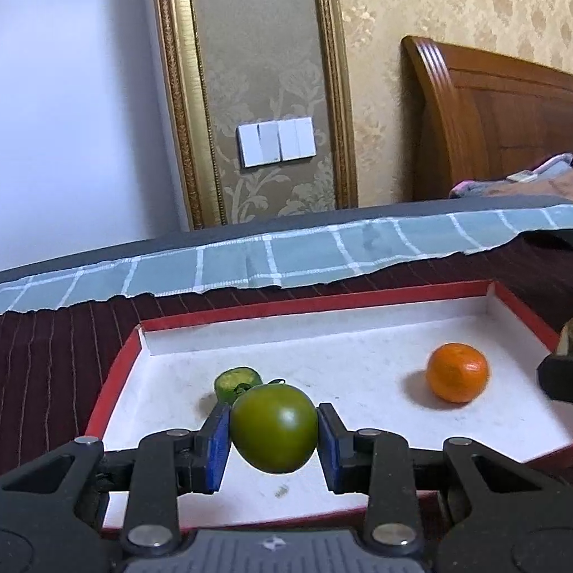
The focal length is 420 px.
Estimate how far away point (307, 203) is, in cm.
94.1
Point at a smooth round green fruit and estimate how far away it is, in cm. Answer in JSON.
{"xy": [272, 418], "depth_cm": 13.3}
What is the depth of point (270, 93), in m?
0.798
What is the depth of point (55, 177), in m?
0.774
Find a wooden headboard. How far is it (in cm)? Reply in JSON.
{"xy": [498, 114], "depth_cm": 102.1}
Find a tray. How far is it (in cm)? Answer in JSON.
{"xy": [359, 353], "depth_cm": 32.2}
